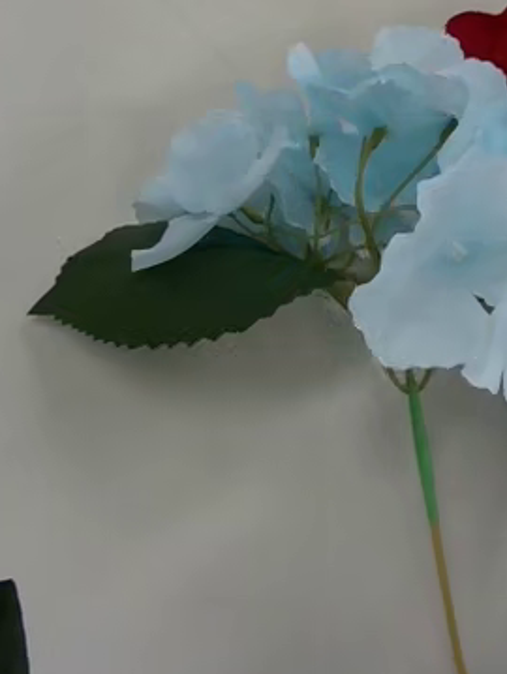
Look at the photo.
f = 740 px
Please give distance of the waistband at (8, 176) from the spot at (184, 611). I can't find the waistband in this picture.
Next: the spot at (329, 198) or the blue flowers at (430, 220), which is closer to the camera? That's the blue flowers at (430, 220).
